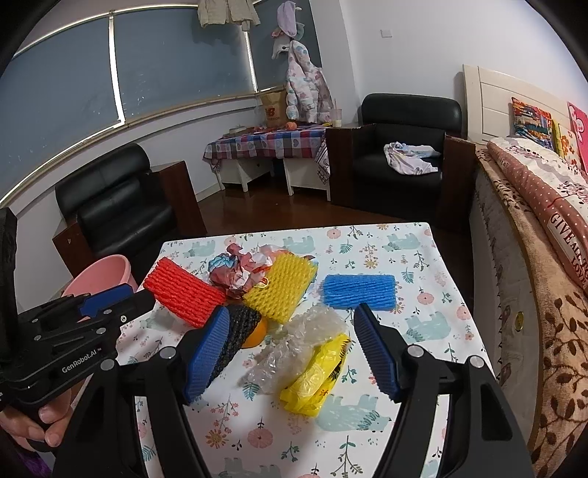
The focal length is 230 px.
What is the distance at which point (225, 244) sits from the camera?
1.318ft

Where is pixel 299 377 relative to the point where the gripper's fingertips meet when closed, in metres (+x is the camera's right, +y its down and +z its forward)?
(0.004, 0.075, 0.048)

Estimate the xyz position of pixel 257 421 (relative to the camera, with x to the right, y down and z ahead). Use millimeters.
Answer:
(-32, 158, 162)

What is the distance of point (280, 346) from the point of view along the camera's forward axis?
18.6cm

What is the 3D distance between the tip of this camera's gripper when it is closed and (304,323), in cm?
8.1

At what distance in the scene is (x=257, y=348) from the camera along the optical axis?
0.234 metres

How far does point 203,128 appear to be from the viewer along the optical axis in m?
1.856

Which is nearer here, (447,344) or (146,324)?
(447,344)

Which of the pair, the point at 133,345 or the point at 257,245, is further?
the point at 257,245

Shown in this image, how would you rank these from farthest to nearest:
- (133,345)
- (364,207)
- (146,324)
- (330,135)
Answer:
1. (364,207)
2. (330,135)
3. (146,324)
4. (133,345)

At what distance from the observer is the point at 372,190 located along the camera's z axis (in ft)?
4.229

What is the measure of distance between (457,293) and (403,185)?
1.053m

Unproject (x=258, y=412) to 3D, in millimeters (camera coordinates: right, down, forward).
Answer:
(-32, 152, 171)

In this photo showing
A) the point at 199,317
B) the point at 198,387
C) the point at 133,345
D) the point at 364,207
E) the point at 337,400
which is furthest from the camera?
the point at 364,207

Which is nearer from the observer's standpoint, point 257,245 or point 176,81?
point 257,245

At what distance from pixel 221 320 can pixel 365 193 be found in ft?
4.551

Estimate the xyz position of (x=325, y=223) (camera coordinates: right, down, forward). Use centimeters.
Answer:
(20.1, -16.5, 139.2)

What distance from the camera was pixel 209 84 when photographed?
170.1cm

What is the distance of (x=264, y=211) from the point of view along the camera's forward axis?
165.9 cm

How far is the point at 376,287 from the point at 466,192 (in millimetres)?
1125

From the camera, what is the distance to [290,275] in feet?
0.835

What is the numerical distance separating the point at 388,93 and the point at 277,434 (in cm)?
208.3

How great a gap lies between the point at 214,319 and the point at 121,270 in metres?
0.448

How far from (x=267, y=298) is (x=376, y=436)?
0.593 ft

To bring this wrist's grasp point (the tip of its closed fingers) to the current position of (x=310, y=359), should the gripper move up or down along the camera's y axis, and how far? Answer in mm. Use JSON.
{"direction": "down", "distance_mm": 62}

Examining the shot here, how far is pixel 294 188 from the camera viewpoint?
73.57 inches

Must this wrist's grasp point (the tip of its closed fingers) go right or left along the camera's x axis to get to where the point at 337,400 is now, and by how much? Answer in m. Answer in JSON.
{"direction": "right", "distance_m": 0.040}
